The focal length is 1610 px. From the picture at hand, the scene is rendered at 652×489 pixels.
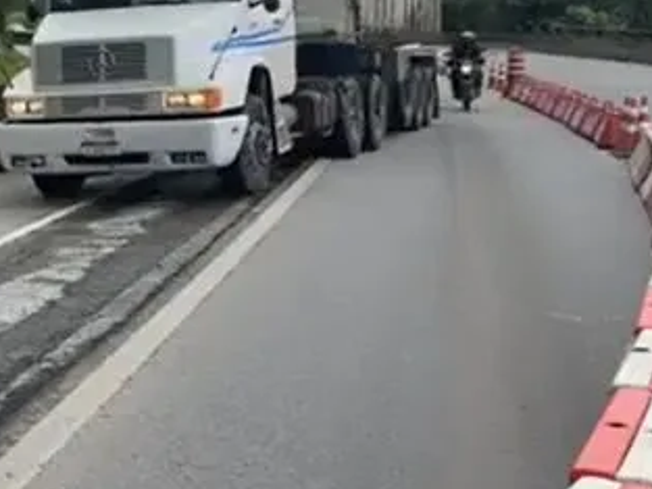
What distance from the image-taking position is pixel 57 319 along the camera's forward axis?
8.62m

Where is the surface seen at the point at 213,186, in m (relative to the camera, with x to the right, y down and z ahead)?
(-1.12, -0.58, 16.08)

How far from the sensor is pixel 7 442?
6.26m

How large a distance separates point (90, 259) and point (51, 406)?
415 cm

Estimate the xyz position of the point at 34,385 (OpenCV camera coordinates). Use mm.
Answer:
(-1281, 622, 7084)

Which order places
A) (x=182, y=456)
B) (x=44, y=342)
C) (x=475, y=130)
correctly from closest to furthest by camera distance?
(x=182, y=456)
(x=44, y=342)
(x=475, y=130)

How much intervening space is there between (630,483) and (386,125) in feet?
69.5

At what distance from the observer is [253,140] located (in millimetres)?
15294

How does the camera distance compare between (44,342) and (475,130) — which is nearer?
(44,342)

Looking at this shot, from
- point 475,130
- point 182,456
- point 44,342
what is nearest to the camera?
point 182,456

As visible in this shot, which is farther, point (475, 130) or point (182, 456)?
point (475, 130)

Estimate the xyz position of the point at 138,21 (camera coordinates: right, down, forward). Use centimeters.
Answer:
(-173, -206, 1472)

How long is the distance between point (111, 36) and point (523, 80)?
24374 millimetres

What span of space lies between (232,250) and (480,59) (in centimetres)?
2313

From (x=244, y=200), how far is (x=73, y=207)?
5.29 ft

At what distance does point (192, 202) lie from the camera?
14.7 meters

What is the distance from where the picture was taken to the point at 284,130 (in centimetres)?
1676

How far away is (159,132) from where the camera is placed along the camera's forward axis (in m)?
14.1

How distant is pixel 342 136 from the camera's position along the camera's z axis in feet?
64.7

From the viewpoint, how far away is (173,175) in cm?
1710

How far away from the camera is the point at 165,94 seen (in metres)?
14.1

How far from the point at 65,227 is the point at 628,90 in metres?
29.5
